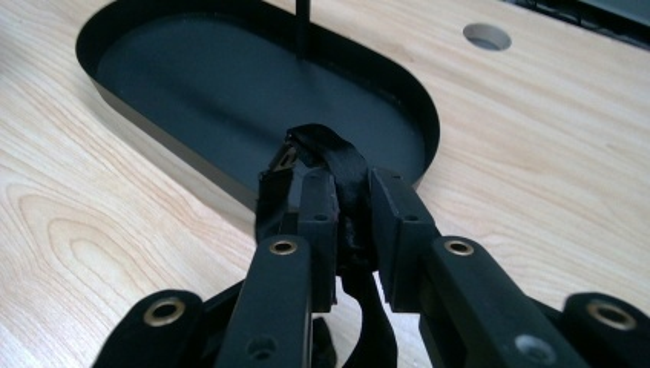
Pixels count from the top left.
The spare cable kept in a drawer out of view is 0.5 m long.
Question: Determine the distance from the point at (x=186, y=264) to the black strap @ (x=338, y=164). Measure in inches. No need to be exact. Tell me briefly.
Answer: Looks like 5 inches.

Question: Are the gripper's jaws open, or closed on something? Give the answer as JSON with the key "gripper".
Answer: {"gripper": "closed"}

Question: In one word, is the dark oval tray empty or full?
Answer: Empty

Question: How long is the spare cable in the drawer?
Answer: 0.5 m

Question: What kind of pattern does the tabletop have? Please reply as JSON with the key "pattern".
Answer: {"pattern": "wood grain"}

